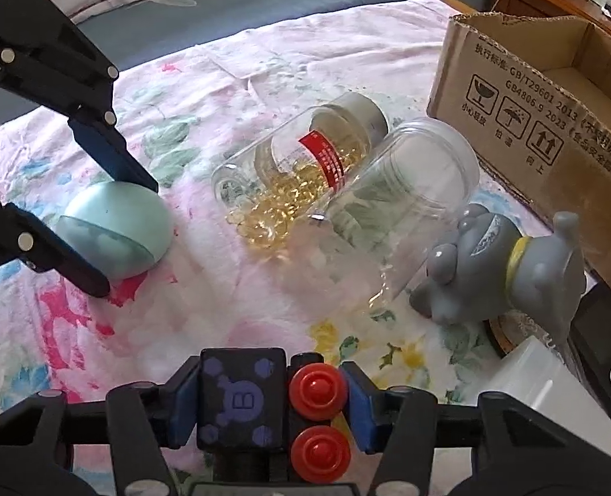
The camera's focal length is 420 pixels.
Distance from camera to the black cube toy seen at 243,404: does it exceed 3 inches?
Yep.

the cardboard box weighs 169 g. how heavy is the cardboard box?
169 g

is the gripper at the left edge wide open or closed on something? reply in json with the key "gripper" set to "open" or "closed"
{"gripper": "closed"}

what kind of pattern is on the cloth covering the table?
a colorful floral print

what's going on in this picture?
robot grippers are holding a mint green egg-shaped object and a black block with red buttons over a table with clear containers, a gray figurine and a cardboard box.

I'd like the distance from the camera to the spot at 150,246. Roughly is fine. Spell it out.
Seven inches.

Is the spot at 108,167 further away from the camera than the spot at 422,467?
Yep.

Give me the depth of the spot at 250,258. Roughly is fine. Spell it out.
Eight inches.

